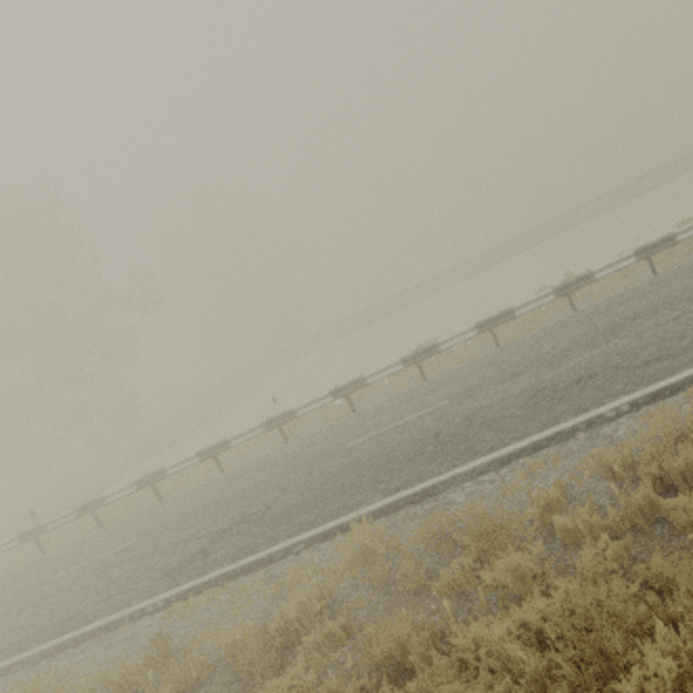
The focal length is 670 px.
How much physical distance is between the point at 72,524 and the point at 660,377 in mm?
18832

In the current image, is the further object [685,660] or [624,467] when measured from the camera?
[624,467]

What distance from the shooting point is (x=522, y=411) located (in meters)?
10.1

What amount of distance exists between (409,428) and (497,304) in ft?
59.3

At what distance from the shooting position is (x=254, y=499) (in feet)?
42.4

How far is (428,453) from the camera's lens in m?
10.5

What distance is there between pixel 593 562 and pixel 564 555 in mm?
919

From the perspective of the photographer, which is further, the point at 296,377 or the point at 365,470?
the point at 296,377

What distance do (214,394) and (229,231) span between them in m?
18.5

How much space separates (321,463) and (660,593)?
27.6ft

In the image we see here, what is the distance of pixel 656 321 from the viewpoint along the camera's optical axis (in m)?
11.1

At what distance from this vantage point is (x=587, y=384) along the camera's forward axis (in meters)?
9.86

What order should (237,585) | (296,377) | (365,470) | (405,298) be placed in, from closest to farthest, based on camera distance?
(237,585), (365,470), (296,377), (405,298)

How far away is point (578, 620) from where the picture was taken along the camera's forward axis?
15.1 feet

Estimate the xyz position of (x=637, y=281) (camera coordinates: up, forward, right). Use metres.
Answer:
(1.59, 16.36, 7.32)

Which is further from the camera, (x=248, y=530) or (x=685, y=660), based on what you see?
(x=248, y=530)

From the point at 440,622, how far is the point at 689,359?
5.41 meters

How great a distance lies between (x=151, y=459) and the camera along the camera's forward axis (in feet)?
108

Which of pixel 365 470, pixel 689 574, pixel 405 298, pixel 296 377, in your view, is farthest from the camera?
pixel 405 298

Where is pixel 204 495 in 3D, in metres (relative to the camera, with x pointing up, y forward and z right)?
(-3.51, 15.73, -3.26)
